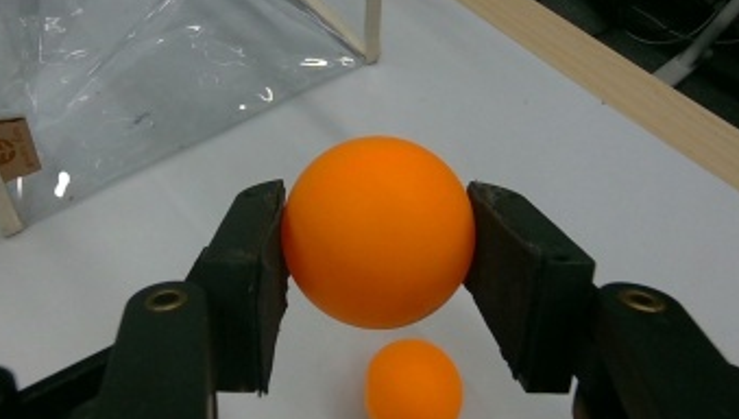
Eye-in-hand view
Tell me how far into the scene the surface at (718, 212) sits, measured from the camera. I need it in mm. roughly 301mm
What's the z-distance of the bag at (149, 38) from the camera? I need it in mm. roughly 313mm
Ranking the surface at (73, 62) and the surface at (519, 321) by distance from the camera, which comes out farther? the surface at (73, 62)
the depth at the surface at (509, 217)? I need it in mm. roughly 83mm
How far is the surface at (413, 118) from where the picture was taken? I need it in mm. roughly 308mm
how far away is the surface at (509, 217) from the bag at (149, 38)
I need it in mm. roughly 314mm
